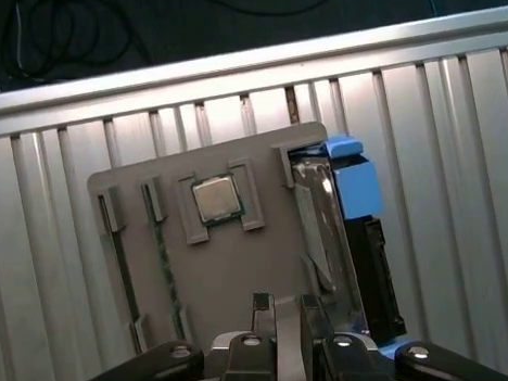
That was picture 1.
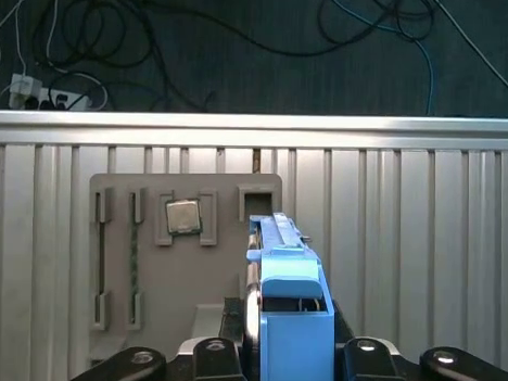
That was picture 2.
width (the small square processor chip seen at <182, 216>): 0.033 m
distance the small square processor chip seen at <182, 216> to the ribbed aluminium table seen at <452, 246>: 0.307 m
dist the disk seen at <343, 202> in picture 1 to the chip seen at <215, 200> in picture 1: 0.159 m
